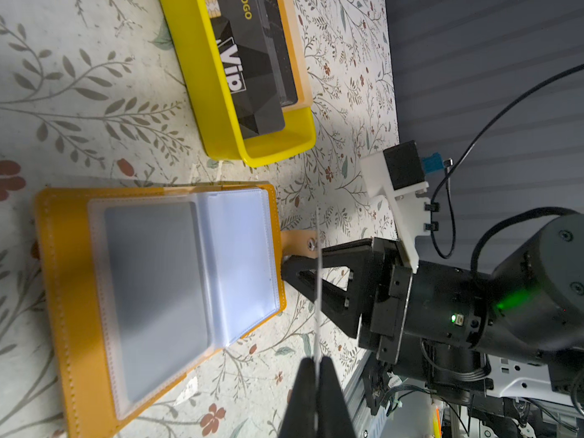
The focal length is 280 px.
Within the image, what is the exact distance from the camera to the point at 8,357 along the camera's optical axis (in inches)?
4.64

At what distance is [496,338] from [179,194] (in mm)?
230

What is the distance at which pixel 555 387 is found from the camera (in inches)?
7.60

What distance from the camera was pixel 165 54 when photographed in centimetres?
17.6

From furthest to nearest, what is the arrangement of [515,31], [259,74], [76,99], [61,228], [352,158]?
1. [515,31]
2. [352,158]
3. [259,74]
4. [76,99]
5. [61,228]

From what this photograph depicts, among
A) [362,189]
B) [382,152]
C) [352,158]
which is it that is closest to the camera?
[382,152]

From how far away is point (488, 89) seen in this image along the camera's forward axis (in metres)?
0.55

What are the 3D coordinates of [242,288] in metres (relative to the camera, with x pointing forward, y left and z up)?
(0.205, 0.035, -0.046)

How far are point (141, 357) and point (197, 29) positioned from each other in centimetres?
16.4

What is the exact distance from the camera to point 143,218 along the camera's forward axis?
151mm

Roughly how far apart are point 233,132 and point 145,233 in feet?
0.23

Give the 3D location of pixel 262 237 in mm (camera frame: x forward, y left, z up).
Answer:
(226, 22, -14)

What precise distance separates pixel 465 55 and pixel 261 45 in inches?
23.40

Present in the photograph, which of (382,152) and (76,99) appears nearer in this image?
(76,99)

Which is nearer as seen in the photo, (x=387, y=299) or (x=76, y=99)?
(x=76, y=99)

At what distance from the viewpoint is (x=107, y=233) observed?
13.5 cm

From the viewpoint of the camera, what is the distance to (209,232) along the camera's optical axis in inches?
7.31

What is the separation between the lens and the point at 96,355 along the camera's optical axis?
0.13 m

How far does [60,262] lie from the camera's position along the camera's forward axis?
0.12m

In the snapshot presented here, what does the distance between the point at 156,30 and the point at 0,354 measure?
0.17 metres

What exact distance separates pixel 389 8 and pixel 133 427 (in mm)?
804

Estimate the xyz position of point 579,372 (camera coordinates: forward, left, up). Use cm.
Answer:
(17.2, -19.1, -9.6)
